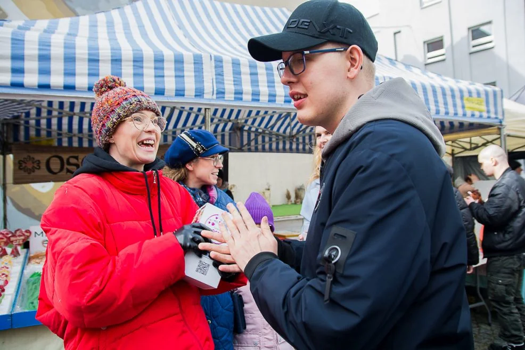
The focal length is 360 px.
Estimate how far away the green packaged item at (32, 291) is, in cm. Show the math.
Edges: (34, 271), (29, 310)
True size ≈ 30.8 cm
Size in pixels = √((34 - 29)² + (310 - 271)²) = 39 px
Depth = focal length × true size / size in pixels = 360 × 30.8 / 39 = 284.3 cm
